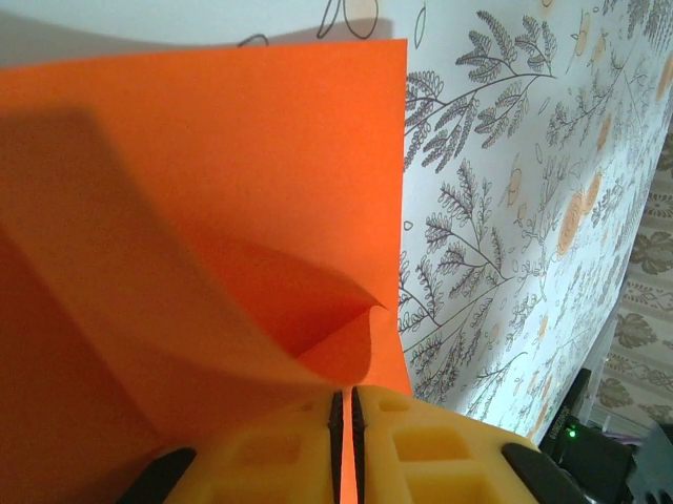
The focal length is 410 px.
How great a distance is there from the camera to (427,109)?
9.4 cm

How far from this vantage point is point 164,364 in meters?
0.060

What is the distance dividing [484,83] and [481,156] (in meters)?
0.021

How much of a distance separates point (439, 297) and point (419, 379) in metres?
0.029

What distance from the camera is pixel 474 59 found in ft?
0.339

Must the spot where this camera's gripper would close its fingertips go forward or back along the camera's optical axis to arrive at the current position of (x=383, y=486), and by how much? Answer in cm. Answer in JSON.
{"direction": "back", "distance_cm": 4.0}

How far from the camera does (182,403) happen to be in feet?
0.211

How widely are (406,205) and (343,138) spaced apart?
0.100 feet

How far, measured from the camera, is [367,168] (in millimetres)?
81

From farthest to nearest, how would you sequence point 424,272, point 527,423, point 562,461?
point 562,461 > point 527,423 > point 424,272

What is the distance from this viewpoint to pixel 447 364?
5.83 inches

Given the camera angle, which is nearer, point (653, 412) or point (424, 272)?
point (424, 272)

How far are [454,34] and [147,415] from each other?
0.099m

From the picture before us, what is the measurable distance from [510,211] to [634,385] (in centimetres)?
70.0

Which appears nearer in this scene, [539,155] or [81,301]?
[81,301]

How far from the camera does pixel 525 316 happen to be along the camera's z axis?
0.213 meters

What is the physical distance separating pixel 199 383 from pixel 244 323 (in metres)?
0.012

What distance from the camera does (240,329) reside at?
0.069 m

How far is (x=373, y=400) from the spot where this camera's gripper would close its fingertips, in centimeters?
1.6

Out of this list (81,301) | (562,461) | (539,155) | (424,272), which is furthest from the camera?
(562,461)

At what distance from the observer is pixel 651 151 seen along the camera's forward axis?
1.329 feet

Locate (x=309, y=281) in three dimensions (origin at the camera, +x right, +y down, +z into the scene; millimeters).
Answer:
(-6, 6, 79)

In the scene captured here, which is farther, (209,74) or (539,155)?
(539,155)

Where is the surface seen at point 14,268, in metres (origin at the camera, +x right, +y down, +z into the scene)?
(-0.035, 0.002, 0.043)

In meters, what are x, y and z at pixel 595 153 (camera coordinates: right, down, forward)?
(0.146, -0.056, 0.231)

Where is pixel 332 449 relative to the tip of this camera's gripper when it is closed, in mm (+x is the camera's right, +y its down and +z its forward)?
(-3, -3, -29)

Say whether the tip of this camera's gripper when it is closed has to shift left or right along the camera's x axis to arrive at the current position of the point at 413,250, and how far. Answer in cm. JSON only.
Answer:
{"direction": "right", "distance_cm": 1.7}
